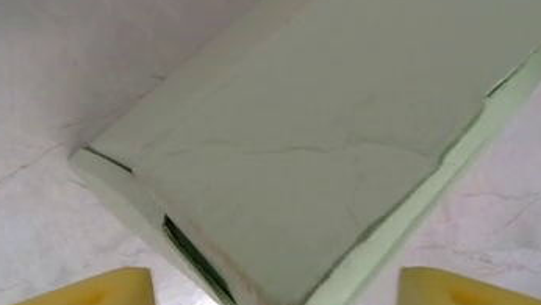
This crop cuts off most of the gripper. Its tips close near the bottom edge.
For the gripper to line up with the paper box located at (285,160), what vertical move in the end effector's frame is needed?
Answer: up: 0.8 inches
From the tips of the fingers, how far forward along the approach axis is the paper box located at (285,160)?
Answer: 0.3 inches
